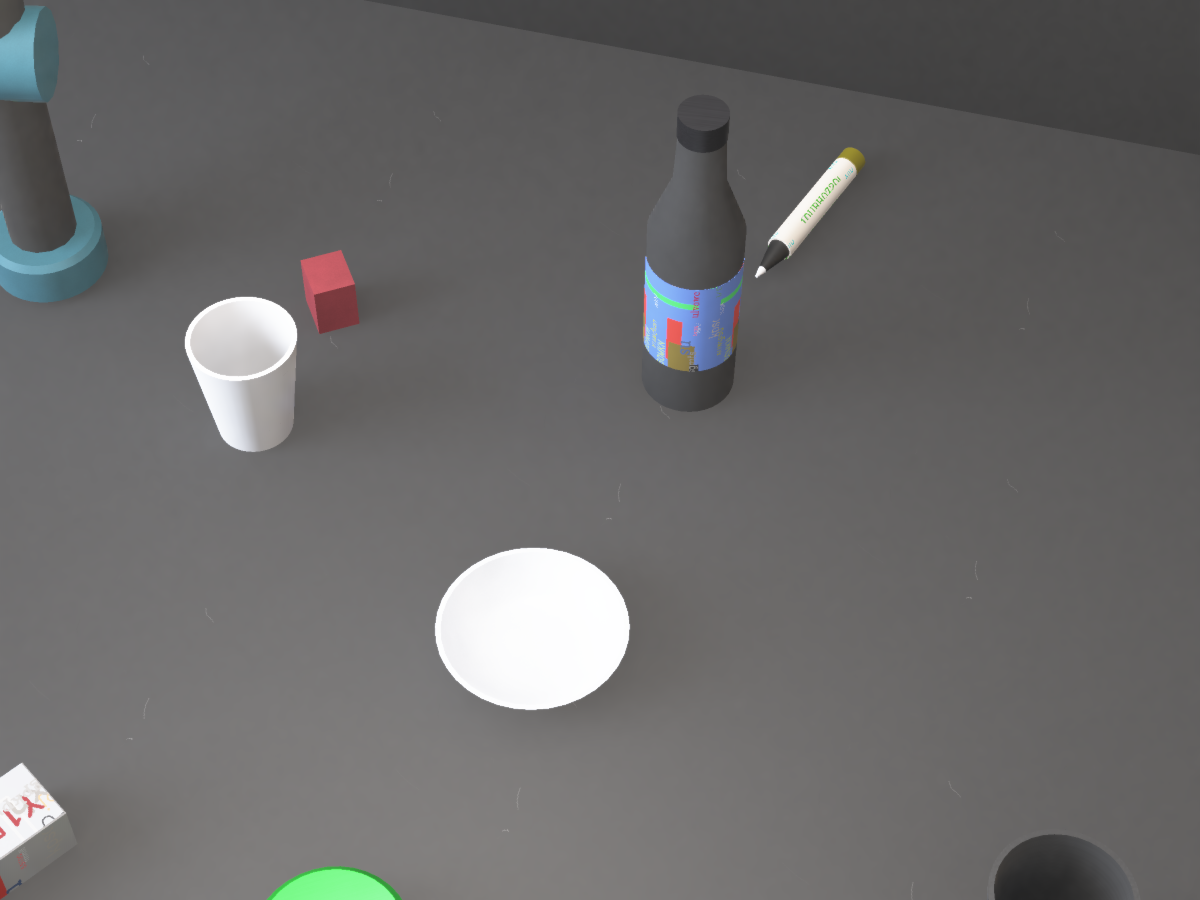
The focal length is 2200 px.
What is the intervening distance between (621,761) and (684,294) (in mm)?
284

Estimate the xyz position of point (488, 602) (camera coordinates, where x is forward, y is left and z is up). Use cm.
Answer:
(131.0, 6.6, -9.1)

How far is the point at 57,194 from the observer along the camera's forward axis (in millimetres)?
1422

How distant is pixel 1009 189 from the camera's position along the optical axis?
60.69 inches

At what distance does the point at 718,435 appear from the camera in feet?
4.598

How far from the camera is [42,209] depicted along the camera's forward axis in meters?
1.420

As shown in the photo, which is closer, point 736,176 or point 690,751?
point 690,751

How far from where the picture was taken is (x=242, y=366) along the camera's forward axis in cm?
139.6

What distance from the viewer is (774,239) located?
1488 millimetres

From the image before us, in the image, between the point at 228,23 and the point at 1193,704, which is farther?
the point at 228,23

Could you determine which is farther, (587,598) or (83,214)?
(83,214)

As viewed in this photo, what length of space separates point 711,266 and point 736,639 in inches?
8.74

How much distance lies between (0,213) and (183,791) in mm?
451

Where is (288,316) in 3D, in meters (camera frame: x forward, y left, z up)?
(1.352, 0.191, 0.082)

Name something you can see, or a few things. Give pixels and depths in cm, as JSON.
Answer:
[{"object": "block", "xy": [330, 291], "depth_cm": 142.5}, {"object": "marker", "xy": [812, 208], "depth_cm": 150.4}]

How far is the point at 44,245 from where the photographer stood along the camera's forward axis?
144.4 cm

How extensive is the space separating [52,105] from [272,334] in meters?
0.335

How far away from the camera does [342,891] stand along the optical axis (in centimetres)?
116.2
